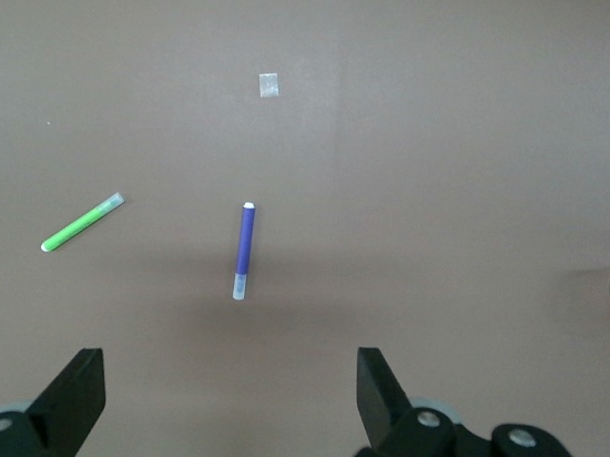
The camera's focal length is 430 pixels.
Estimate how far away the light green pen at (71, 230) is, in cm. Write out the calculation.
Actual span ≈ 13.4 cm
Endpoints: (42, 250), (121, 197)
Span in the image = √((121 − 42)² + (250 − 197)²) = 95 px
Depth = focal length × actual span / span in the image = 430 × 13.4 / 95 = 60.7 cm
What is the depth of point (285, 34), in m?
0.56
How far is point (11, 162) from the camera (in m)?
0.59
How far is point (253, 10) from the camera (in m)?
0.56
